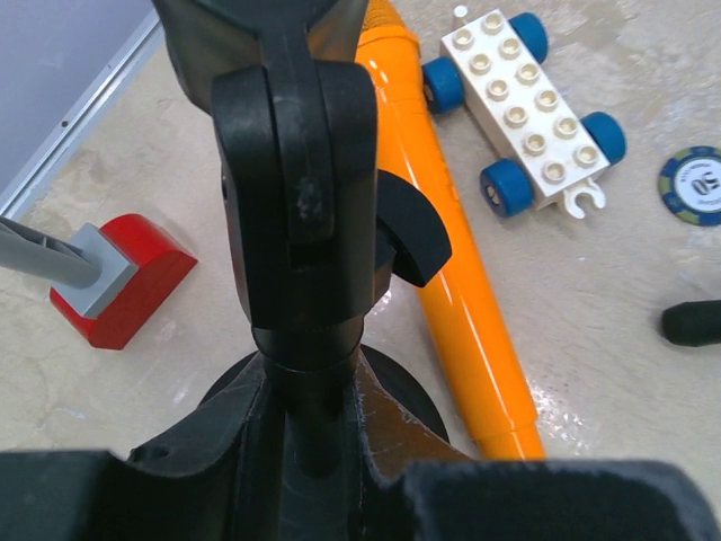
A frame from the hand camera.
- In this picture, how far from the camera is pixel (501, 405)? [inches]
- 7.9 inches, roughly.
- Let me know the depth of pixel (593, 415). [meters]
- Estimated at 0.221 meters.
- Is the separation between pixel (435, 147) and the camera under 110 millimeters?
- No.
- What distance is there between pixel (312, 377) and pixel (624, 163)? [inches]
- ~8.5 inches
